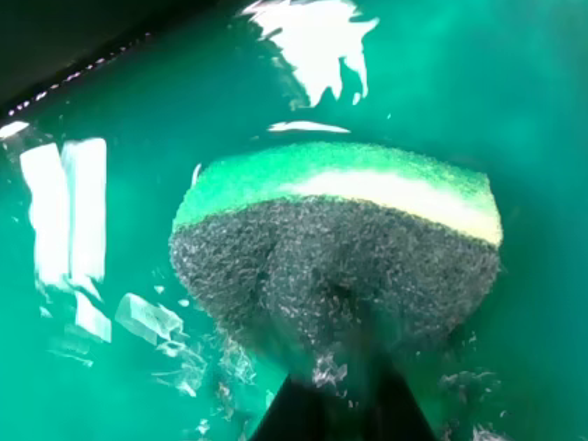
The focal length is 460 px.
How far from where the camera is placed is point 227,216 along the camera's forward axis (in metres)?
0.074

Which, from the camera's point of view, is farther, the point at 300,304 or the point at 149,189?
the point at 149,189

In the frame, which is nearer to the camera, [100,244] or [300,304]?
[300,304]

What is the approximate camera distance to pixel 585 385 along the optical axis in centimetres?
9.6

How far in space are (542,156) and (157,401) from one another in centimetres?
10.2

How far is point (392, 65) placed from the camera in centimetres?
9.4

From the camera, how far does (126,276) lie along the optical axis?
10.6 centimetres

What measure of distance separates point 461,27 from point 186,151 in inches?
2.53

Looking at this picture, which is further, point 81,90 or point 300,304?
point 81,90

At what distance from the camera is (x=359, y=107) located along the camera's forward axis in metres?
0.096

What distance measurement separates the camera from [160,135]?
0.334ft

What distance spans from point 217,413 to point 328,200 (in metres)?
0.064

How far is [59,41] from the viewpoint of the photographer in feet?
0.302

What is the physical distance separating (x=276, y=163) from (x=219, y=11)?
4.0cm

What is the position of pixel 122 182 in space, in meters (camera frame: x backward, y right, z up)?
(-0.104, -0.037, 0.008)

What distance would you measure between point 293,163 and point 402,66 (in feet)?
0.117

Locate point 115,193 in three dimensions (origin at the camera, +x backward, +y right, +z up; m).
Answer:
(-0.105, -0.039, 0.006)

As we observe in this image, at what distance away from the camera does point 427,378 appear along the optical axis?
9.9cm

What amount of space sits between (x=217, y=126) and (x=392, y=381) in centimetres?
6.3

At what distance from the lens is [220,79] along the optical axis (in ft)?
0.324

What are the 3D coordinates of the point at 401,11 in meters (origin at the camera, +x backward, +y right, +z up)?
(-0.092, 0.023, 0.044)
